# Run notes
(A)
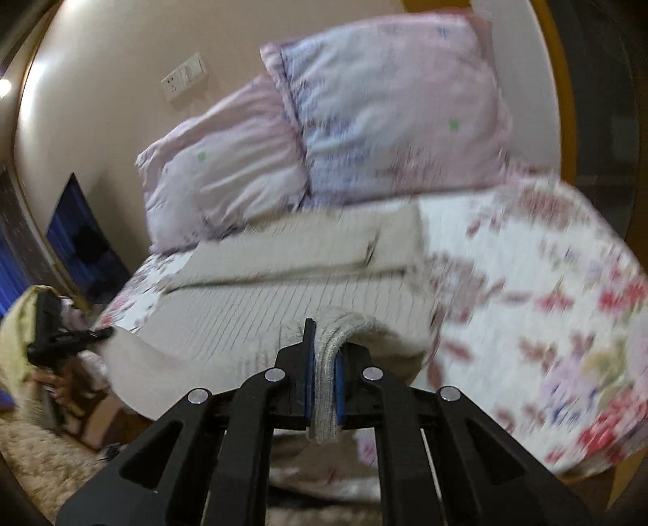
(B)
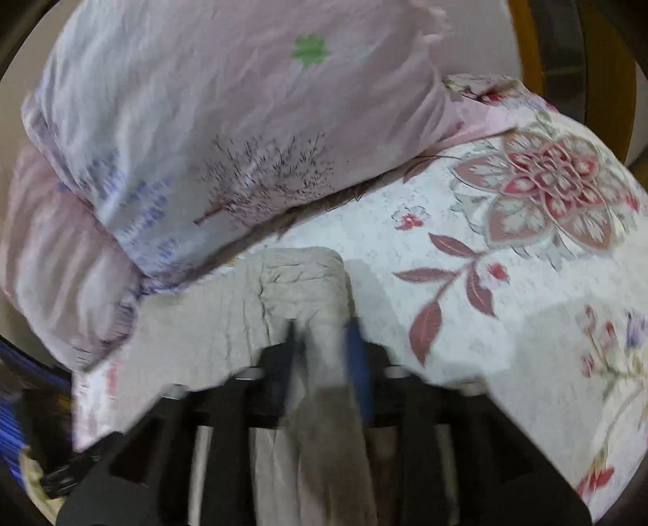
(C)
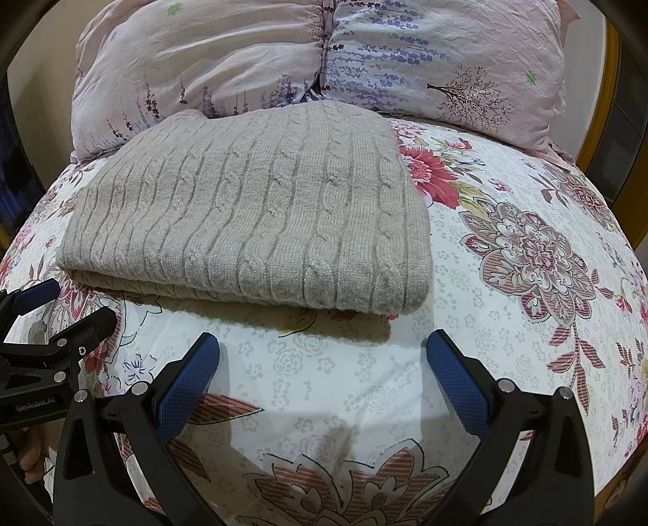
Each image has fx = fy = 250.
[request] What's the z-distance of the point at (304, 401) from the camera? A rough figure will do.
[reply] 4 inches
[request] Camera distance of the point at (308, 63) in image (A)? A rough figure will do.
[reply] 15 inches
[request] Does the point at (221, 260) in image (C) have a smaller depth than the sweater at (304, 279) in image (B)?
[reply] yep
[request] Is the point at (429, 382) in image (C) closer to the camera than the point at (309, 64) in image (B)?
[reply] yep
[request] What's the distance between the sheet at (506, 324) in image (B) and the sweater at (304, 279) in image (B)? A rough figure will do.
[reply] 5 inches
